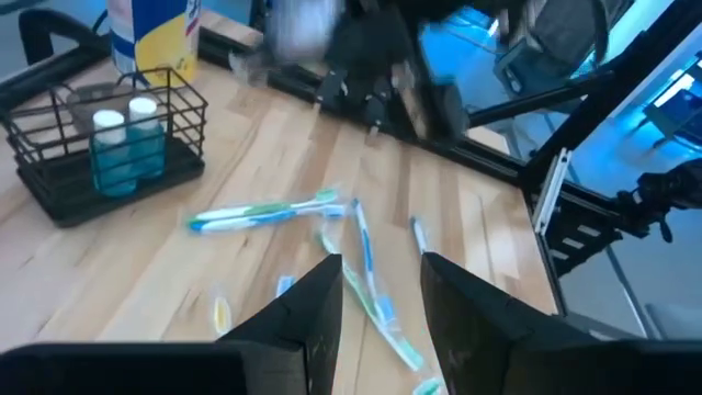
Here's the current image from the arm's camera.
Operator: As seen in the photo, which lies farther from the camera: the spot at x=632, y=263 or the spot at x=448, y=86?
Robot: spot at x=632, y=263
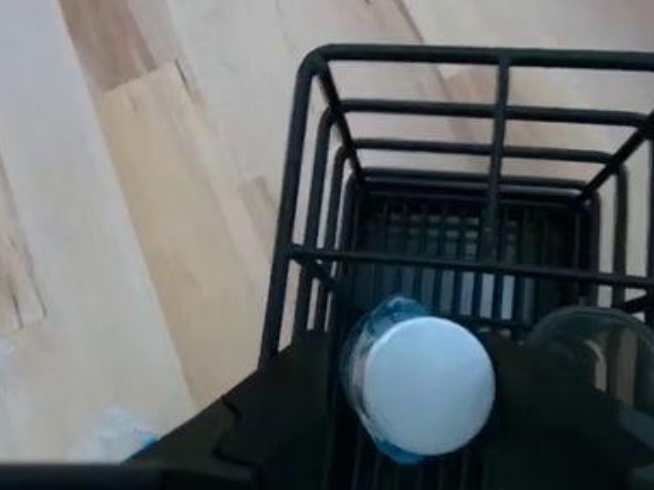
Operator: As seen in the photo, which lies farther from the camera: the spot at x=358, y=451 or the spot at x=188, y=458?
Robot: spot at x=358, y=451
